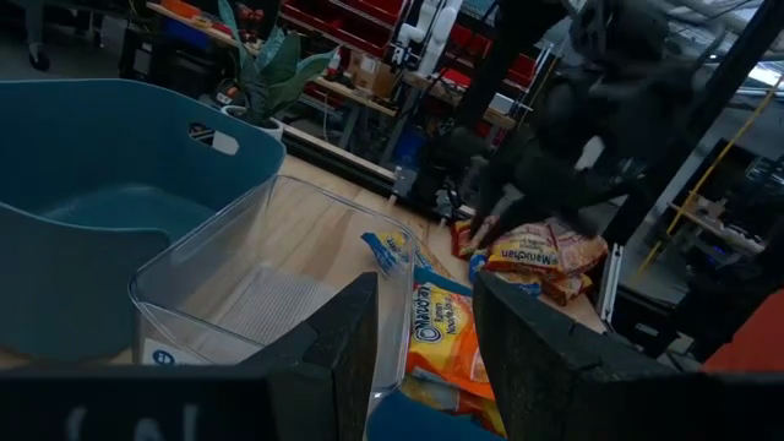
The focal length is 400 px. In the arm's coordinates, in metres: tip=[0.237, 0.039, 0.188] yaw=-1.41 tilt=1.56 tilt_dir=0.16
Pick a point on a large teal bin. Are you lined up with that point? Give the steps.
Large teal bin: pixel (113, 183)
Going straight down, the gripper lands: below the picture
Gap right in the picture: about -0.269 m
Gap up in the picture: about 0.313 m
Picture right, in the arm's axes = (cos(yaw), sin(yaw)) = (cos(-1.41), sin(-1.41)) = (0.160, -0.987)
Picture up, in the arm's axes = (-sin(yaw), cos(yaw)) = (0.987, 0.160)
Move = gap right * picture right + gap up * picture up = -0.269 * (0.160, -0.987) + 0.313 * (0.987, 0.160) = (0.266, 0.316) m
New position = tip + move = (0.237, 0.039) + (0.266, 0.316) = (0.503, 0.355) m
Distance to move = sqrt(0.266^2 + 0.316^2) = 0.413 m
Lined up (within 0.02 m)? 0.413 >= 0.02, so no
